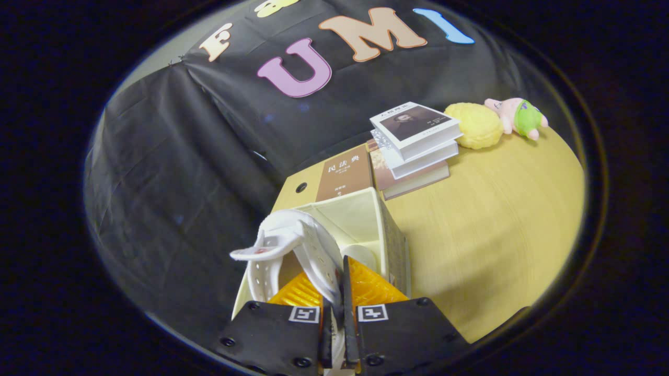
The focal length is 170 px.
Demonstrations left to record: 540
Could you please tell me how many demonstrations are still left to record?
540 demonstrations
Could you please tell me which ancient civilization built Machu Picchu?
Machu Picchu was built by the Inca civilization.
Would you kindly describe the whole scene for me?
A black gripper with orange pads is positioned over a cream-colored box, where a white shoe with holes can be seen. Behind it are a brown item with printed text, a stack of books and some soft toys on a tabletop. Colorful letters are attached to a black cloth in the background.
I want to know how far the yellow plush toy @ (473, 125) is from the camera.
27.7 cm
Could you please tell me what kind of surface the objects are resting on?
A light wooden table
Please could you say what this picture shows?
It shows a wide-angle view of a gripper at a white shoe and a cream box, with books, plush toys and colorful letters beyond.
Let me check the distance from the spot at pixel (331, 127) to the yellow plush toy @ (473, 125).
68.0 cm
